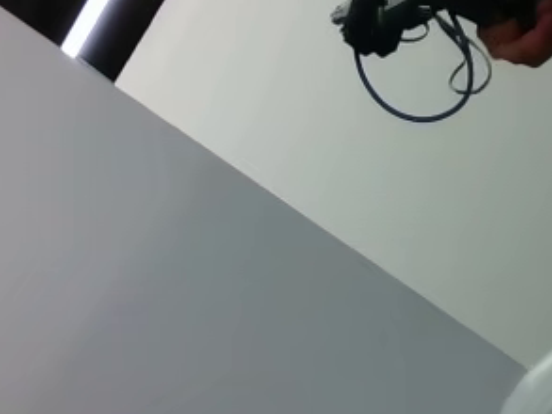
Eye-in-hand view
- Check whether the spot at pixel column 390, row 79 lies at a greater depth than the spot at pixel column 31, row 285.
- Yes
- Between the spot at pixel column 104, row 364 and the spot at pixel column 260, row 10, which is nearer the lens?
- The spot at pixel column 104, row 364
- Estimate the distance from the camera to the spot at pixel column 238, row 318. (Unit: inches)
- ~34.7 in
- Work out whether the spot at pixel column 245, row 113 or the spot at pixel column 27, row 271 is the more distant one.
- The spot at pixel column 245, row 113
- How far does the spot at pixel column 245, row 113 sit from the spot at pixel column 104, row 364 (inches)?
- ~84.9 in
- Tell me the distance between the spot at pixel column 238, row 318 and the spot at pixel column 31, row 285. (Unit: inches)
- ~7.0 in
